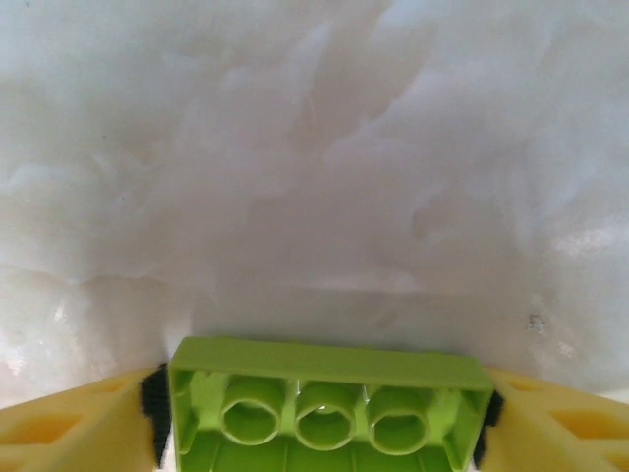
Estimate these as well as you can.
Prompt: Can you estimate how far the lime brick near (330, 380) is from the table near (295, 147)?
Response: roughly 0.045m

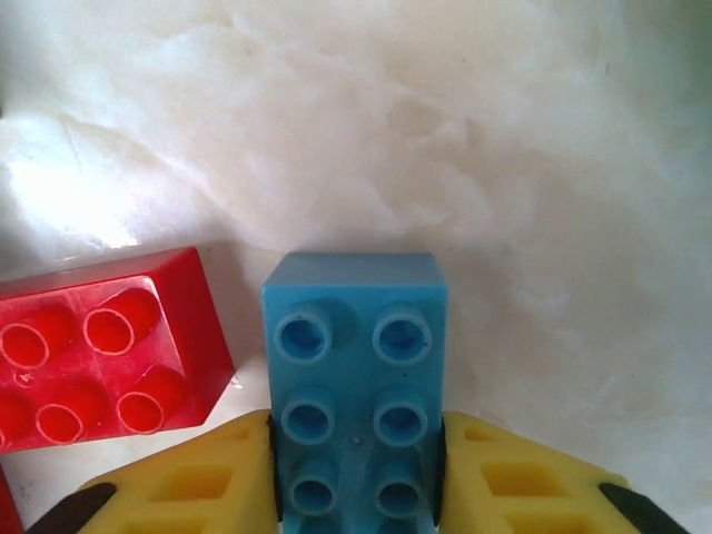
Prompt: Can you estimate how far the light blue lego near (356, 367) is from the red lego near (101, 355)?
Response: roughly 0.048m

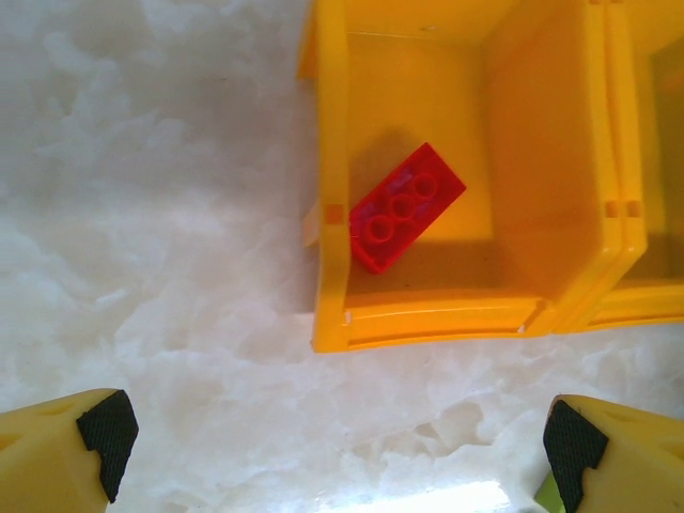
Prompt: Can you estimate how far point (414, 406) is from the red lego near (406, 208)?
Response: roughly 0.107m

